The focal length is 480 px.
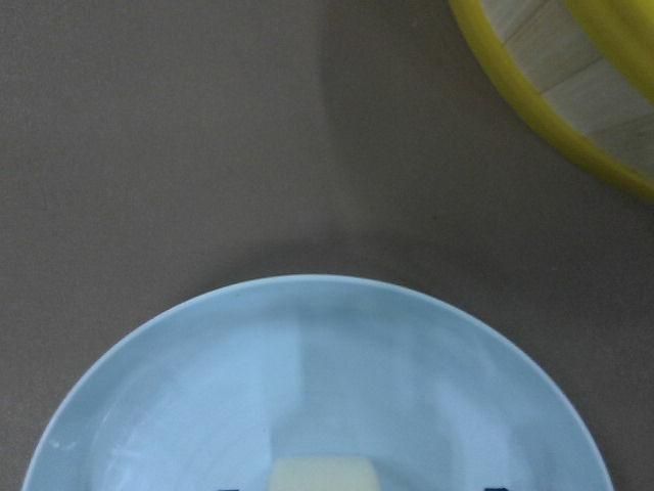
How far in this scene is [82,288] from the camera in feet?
0.522

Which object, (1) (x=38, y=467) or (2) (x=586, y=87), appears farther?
(1) (x=38, y=467)

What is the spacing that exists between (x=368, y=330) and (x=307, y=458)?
45 millimetres

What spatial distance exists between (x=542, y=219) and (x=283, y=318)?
0.295ft

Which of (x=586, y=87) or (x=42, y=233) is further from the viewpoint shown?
(x=42, y=233)

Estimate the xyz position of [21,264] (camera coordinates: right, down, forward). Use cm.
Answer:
(-10.3, 0.5, 15.9)

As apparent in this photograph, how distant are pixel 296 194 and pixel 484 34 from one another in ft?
0.239

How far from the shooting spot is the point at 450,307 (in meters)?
0.136

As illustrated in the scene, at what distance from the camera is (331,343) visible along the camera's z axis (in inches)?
6.11

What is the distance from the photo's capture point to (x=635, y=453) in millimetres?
159

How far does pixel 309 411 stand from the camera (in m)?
0.158

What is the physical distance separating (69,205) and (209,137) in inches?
2.05

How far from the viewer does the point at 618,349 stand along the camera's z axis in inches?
6.20

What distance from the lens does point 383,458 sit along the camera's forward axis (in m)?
0.158

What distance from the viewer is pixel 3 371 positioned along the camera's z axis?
0.530ft

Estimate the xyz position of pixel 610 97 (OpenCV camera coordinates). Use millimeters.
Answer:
(69, -37, 115)

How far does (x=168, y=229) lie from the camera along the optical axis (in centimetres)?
15.7

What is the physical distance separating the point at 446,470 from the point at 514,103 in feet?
0.392

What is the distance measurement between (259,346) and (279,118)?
0.075 meters

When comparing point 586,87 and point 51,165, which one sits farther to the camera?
point 51,165

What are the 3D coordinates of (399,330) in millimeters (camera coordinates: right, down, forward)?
(23, 26, 151)
